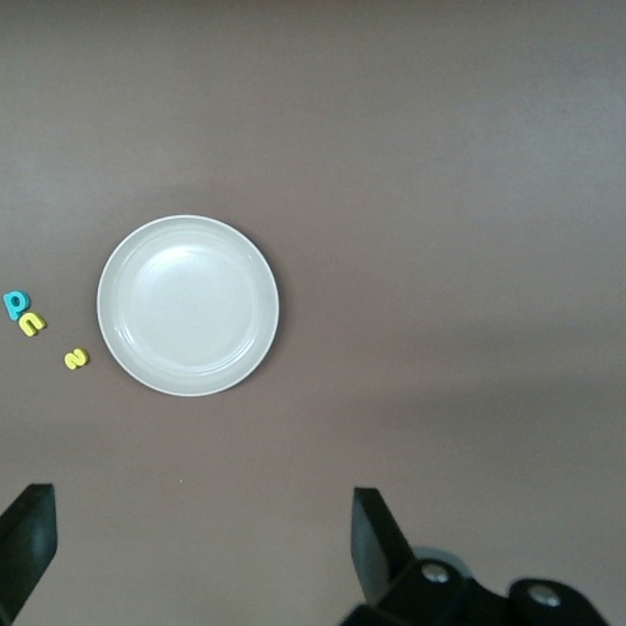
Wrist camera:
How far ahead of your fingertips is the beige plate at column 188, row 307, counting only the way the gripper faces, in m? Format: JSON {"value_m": 0.410}
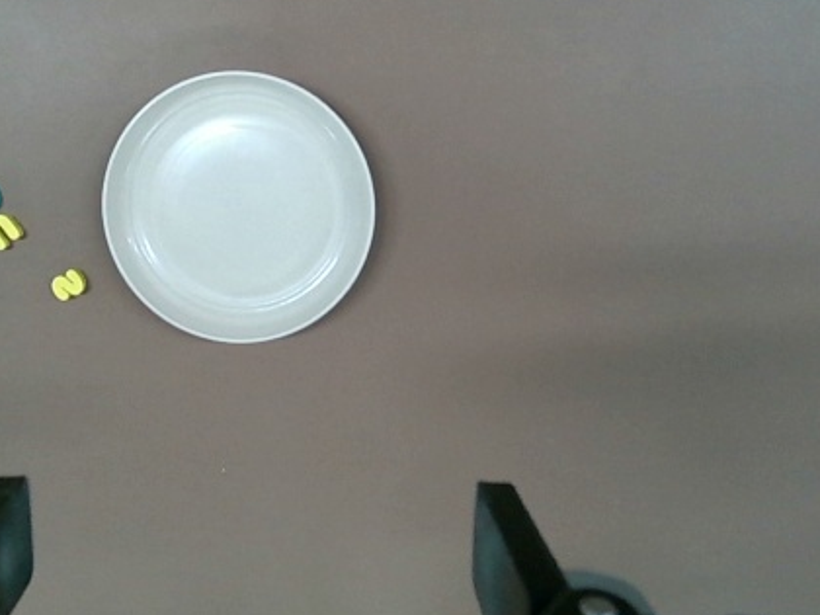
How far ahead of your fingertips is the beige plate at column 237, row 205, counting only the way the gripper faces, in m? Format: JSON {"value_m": 0.410}
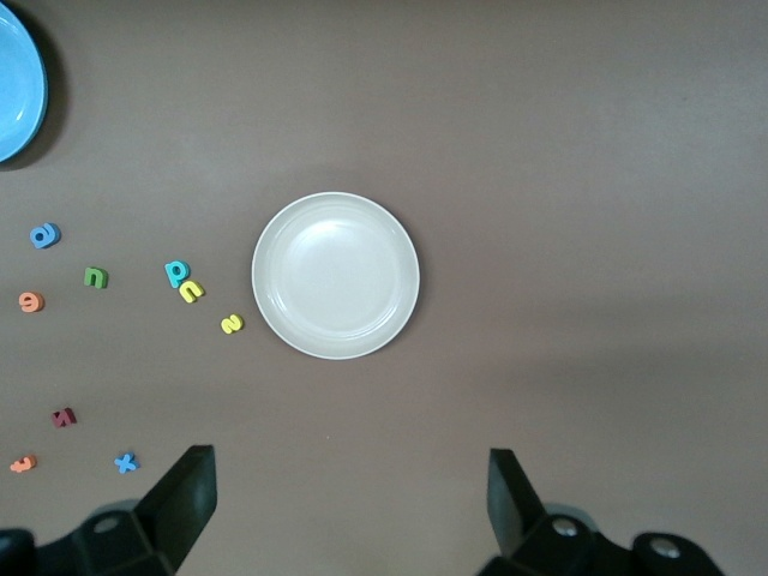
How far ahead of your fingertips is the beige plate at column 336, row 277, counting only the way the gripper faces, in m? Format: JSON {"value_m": 0.409}
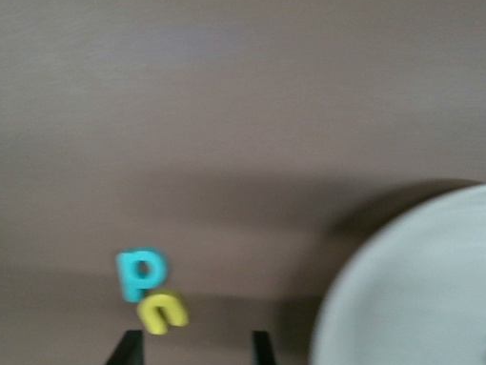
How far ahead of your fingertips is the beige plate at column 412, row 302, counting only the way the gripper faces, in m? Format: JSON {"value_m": 0.057}
